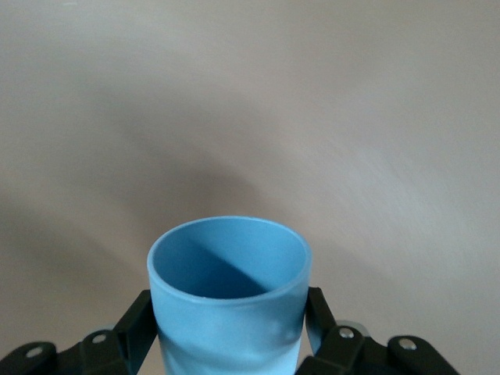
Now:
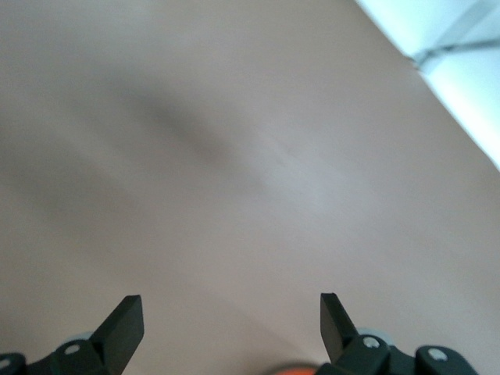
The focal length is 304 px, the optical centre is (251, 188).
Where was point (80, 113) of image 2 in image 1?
[198, 217]
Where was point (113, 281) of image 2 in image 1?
out of view
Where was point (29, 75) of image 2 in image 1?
[121, 172]
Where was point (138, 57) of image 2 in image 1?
[281, 117]
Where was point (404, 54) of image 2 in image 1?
out of view
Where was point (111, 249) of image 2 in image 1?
out of view
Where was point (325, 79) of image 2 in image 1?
out of view
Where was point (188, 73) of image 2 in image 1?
[366, 129]
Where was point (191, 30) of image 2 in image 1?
[365, 60]
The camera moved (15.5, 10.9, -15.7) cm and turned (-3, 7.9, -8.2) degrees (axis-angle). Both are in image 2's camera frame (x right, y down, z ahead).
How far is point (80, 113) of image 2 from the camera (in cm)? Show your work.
Same point in image 1: (198, 217)
Lens distortion: small
Without the rotation = (198, 217) rotated by (3, -7.9, 8.2) degrees = (151, 191)
Parallax in y = 191 - 113 = 78 px
Pixels from centre = 191 - 188 = 3 px
Depth = (focal length * move down - pixels from centre * move ahead) / parallax = (304 * 10.9 - 3 * (-15.7)) / 78 = (3313.6 - (-47.1)) / 78 = 3360.7 / 78 = 43.1 cm
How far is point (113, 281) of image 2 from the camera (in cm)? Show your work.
Same point in image 1: out of view, so can't triangulate
Depth by eye ≈ 47.1 cm
